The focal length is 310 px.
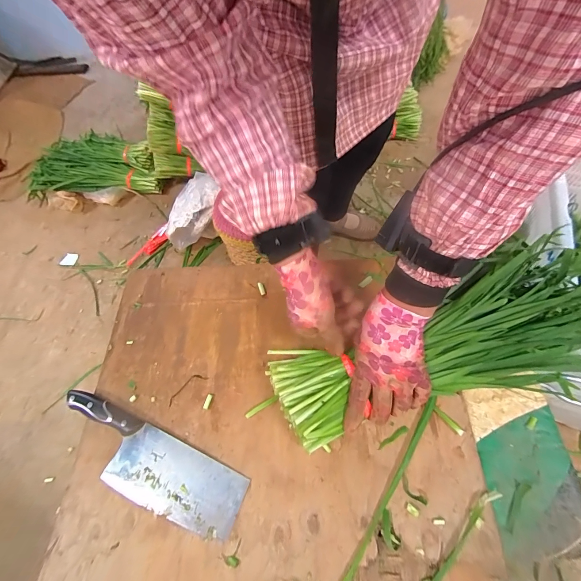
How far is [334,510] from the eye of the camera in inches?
14.37

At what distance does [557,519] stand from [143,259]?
112.2cm

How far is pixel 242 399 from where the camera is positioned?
0.435 meters

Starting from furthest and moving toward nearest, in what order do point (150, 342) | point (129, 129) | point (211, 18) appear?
point (129, 129) → point (150, 342) → point (211, 18)

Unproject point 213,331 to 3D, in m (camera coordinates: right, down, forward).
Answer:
(-0.122, 0.065, 0.484)

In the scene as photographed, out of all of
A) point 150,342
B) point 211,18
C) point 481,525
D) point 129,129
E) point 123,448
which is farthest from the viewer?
point 129,129

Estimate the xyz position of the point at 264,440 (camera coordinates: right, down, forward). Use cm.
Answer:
(-3.5, 19.9, 40.7)

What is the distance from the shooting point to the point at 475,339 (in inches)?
15.40

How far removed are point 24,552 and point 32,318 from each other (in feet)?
1.989

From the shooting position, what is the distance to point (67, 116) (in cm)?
155.9

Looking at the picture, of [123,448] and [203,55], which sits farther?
[123,448]

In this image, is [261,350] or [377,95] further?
[377,95]

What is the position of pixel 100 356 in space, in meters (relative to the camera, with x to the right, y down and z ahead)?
(-0.552, 0.192, 0.889)

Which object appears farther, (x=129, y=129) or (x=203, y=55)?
(x=129, y=129)

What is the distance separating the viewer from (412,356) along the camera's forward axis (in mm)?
363

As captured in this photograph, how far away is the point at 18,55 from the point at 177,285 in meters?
2.315

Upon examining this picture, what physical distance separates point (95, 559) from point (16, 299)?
3.180 ft

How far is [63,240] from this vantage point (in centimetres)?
113.8

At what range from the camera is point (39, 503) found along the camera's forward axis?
0.704 m

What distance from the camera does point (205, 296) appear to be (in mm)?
518

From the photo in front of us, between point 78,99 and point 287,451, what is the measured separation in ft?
6.872

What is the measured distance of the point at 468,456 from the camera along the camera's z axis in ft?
1.240

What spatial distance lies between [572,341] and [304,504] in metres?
0.401
